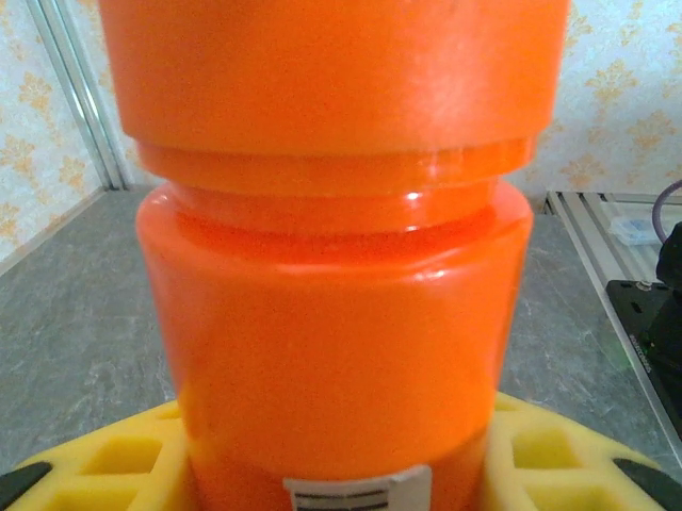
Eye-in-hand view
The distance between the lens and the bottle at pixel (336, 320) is 46 mm.
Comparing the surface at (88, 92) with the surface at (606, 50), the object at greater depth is the surface at (88, 92).
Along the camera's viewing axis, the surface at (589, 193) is 623 mm out.
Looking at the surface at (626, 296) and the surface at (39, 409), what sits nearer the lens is the surface at (39, 409).
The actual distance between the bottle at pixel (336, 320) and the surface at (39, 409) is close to 425 mm.
